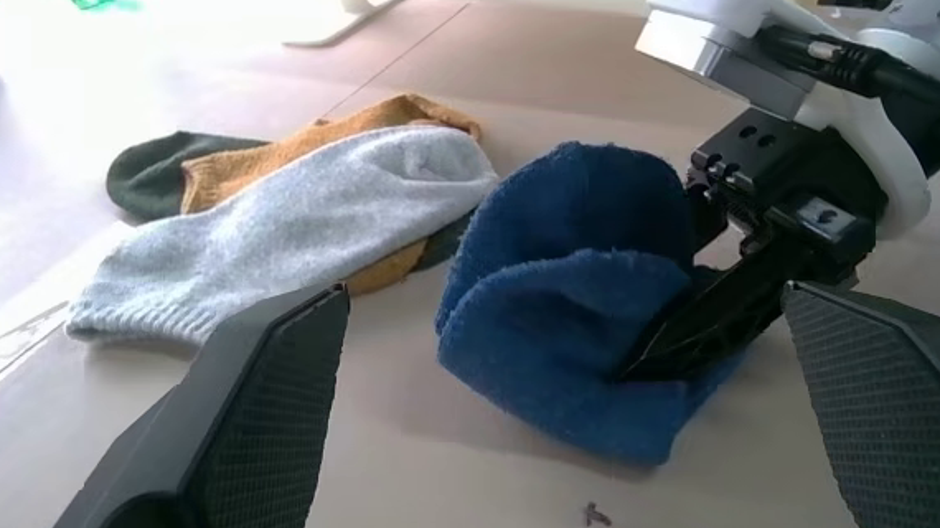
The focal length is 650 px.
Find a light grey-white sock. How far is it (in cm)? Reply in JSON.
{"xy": [371, 193], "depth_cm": 27.7}
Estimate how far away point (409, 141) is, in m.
0.30
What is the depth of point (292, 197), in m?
0.27
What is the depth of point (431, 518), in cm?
18.0
